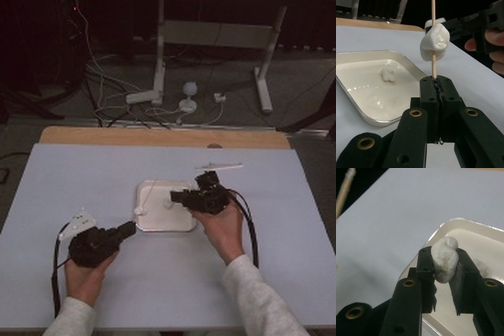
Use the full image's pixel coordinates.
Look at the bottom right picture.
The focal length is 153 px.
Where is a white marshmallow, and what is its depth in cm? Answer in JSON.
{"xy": [445, 258], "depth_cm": 9.0}
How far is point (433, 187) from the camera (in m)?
0.338
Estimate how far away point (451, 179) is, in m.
0.330
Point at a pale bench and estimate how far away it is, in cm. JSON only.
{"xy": [383, 214], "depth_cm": 35.3}
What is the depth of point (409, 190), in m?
0.366
